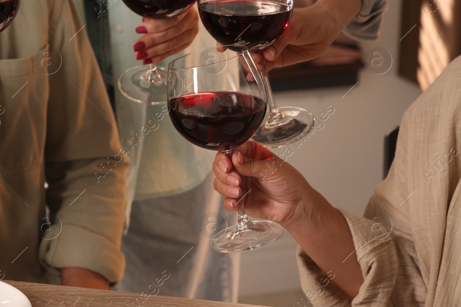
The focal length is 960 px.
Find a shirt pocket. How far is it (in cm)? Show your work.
Pixel: (22, 110)
Edge pixels: (17, 167), (26, 57)
Apparent size = sqrt((26 - 17)^2 + (167 - 57)^2) = 110 px
True size: about 15.2 cm
Depth = focal length * true size / apparent size = 960 * 15.2 / 110 = 132.7 cm
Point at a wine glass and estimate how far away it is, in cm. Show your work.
Pixel: (221, 122)
Edge pixels: (205, 49), (249, 249)
Apparent size = sqrt((249 - 205)^2 + (249 - 49)^2) = 205 px
True size: about 19.6 cm
Depth = focal length * true size / apparent size = 960 * 19.6 / 205 = 91.8 cm
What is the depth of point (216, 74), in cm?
90.9
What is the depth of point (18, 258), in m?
1.353
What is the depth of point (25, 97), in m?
1.317
